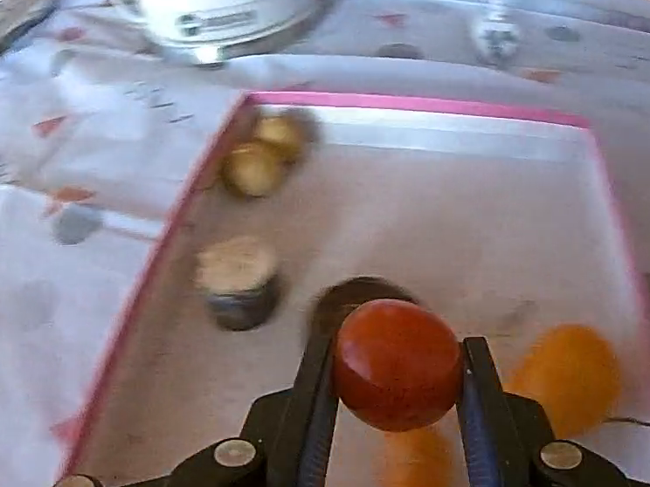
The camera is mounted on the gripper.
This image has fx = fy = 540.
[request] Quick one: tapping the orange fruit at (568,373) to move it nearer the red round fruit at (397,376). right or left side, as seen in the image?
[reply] Right
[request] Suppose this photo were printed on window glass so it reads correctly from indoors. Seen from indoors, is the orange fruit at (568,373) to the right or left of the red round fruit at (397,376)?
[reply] Right
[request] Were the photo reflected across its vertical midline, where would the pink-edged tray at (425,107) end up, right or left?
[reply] Left
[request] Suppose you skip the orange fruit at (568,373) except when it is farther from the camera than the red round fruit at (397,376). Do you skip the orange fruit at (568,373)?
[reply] No
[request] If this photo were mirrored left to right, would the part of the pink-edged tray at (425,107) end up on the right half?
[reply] No
